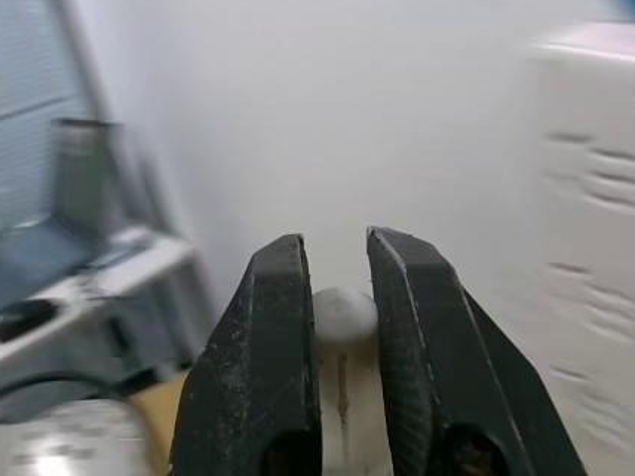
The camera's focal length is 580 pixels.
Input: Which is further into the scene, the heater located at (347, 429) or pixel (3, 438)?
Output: pixel (3, 438)
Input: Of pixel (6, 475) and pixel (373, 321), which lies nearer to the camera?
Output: pixel (373, 321)
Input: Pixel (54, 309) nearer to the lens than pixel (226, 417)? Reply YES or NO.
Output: NO
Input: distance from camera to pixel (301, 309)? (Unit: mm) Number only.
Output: 75
